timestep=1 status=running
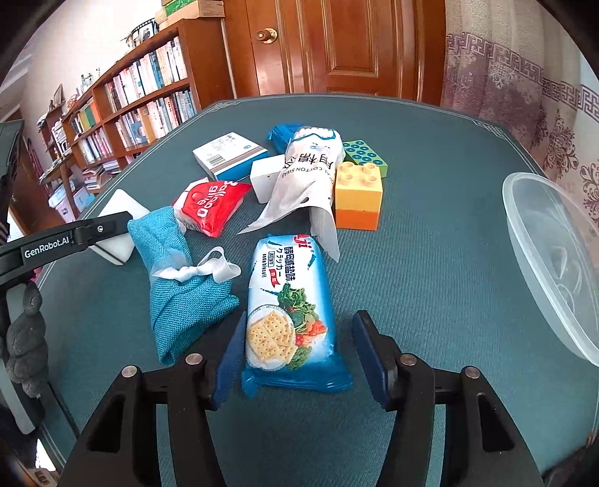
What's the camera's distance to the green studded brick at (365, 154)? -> About 8.4 inches
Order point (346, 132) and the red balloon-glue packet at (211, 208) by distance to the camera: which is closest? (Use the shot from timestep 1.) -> The red balloon-glue packet at (211, 208)
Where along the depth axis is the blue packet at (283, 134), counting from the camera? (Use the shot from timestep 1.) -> About 9.5 inches
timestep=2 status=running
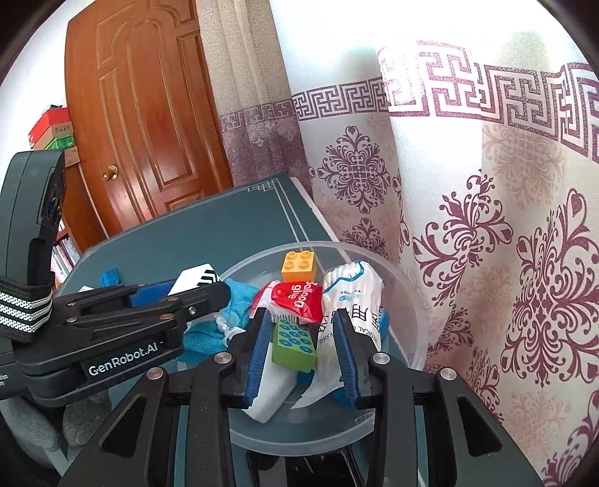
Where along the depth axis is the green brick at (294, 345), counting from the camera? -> About 6.0 inches
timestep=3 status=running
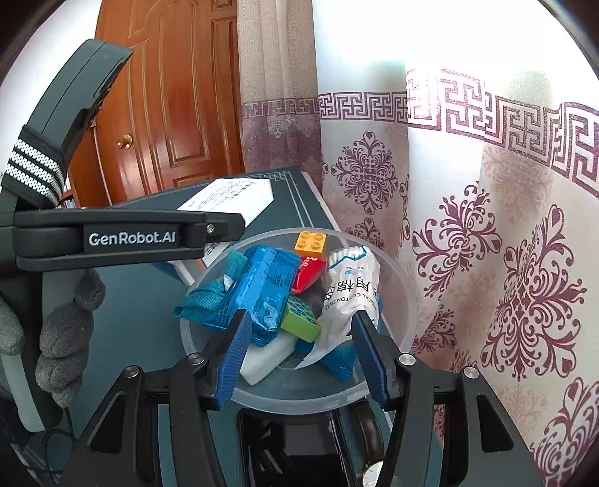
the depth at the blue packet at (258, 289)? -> About 7.0 inches
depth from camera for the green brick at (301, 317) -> About 6.5 inches
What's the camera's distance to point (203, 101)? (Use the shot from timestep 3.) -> About 29.9 inches
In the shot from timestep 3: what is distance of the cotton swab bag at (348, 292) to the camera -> About 6.3 inches
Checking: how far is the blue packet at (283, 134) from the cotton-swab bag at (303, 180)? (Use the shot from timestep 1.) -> About 5.4 inches
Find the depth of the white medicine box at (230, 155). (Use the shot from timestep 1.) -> About 9.2 inches
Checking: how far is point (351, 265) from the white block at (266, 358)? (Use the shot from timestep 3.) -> About 4.0 inches
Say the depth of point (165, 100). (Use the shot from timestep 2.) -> About 26.8 inches
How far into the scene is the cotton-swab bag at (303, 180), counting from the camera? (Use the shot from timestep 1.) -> About 5.5 inches
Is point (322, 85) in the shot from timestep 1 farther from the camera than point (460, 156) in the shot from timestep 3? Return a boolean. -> True
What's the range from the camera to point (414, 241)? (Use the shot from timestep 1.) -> About 6.2 inches
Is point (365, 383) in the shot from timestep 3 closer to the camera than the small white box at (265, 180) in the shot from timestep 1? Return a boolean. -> True
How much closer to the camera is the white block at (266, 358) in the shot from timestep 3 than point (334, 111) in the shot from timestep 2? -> 5.3 inches
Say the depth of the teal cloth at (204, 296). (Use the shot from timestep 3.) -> About 7.1 inches
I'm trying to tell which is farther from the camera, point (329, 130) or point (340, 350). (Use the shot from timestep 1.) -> Point (329, 130)
